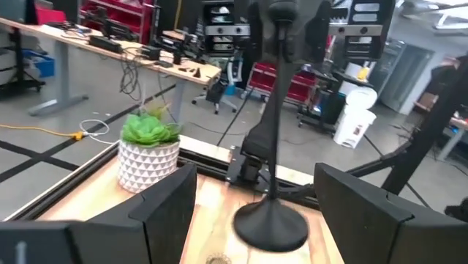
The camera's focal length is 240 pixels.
(1) With the picture turned half a revolution, where would the potted plant lie relative to the gripper, right or left? Answer in JSON.
Solution: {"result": "right"}
(2) Is it true that the potted plant is anywhere but the right half of the image? Answer in JSON.
Solution: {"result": "yes"}
